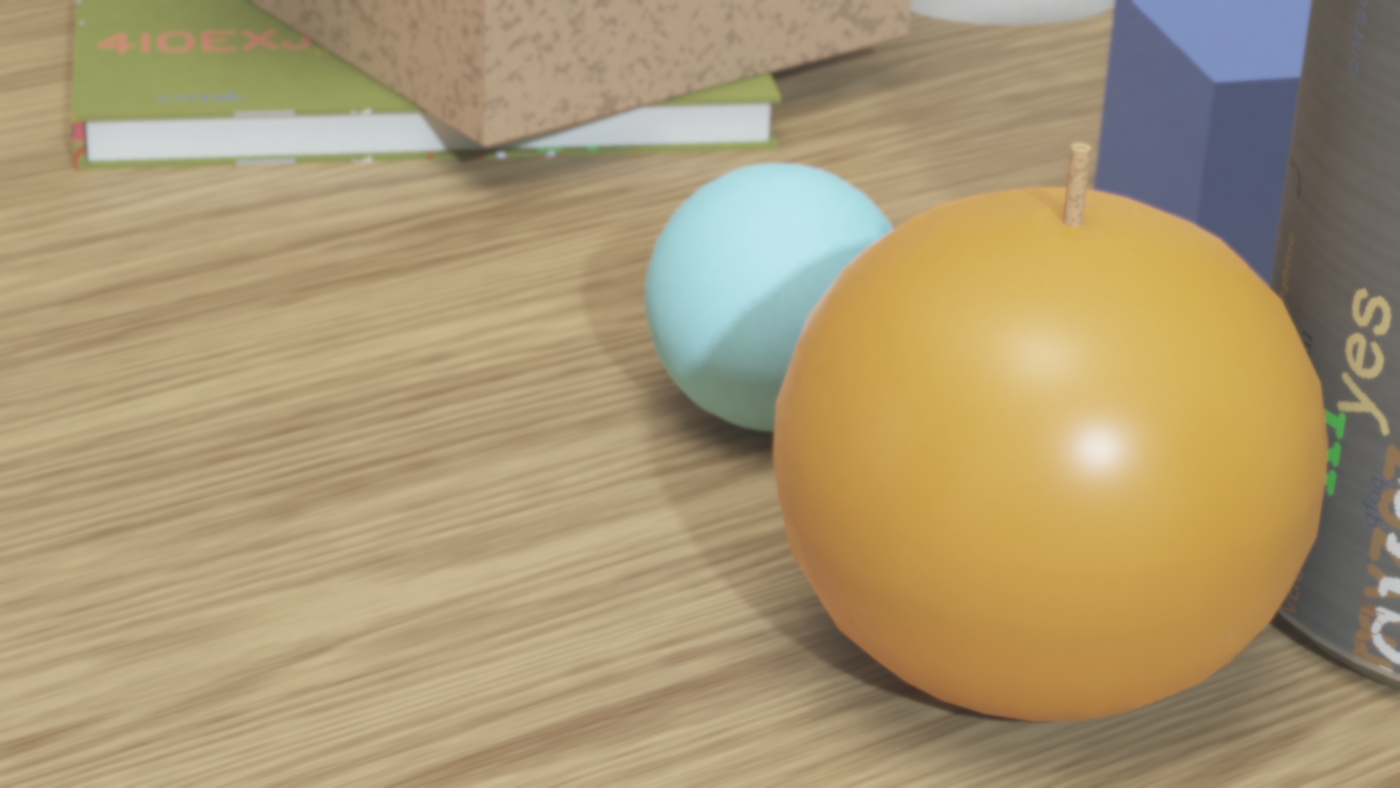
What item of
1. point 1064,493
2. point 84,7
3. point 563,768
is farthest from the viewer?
point 84,7

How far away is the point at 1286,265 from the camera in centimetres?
40.1

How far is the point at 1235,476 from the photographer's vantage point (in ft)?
1.186

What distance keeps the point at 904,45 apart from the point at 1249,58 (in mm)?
123

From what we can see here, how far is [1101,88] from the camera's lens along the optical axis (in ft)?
1.911

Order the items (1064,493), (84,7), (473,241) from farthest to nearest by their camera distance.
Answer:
(84,7), (473,241), (1064,493)

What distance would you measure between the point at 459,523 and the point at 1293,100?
15.2 cm

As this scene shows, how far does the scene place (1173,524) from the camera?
0.359 meters

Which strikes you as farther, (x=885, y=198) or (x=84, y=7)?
(x=84, y=7)

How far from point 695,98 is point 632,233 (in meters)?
0.038

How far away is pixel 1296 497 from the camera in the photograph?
14.58 inches

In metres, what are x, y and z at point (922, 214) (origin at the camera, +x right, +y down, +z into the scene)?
(0.028, -0.023, 0.389)

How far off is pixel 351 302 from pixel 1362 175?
179 mm

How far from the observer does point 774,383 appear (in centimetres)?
43.9

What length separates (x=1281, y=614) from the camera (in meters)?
0.412

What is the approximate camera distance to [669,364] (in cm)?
44.8

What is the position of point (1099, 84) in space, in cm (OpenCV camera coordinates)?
(7.7, -5.9, 58.4)

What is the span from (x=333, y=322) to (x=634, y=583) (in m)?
0.090

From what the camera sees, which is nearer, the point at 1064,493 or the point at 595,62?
the point at 1064,493

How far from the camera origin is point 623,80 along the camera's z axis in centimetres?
53.4

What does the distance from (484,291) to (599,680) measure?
0.374ft

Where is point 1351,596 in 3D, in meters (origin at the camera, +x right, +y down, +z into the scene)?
(0.086, 0.027, 0.399)
